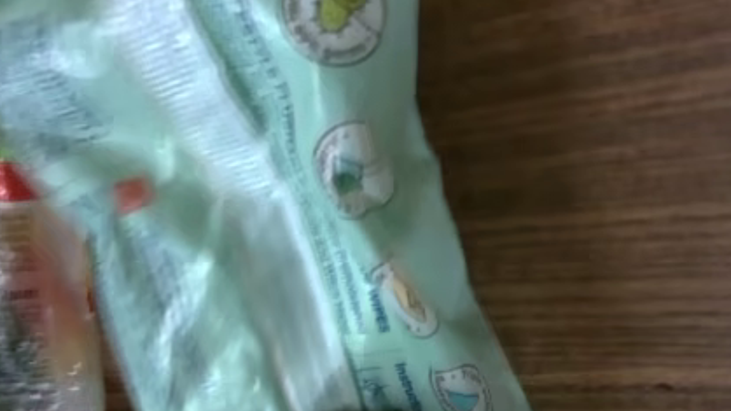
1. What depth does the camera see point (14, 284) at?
4.8 in from the camera.
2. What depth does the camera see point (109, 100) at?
3.9 in from the camera.
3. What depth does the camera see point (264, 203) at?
3.7 in from the camera.
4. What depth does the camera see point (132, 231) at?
4.1 in from the camera.
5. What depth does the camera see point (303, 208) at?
3.5 in from the camera.
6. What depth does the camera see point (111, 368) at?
5.7 in from the camera.
